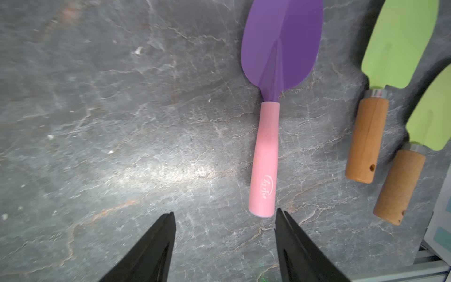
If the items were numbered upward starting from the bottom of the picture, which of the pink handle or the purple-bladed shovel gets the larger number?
the purple-bladed shovel
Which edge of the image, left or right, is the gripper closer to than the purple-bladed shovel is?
left
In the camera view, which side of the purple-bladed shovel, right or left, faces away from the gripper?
right
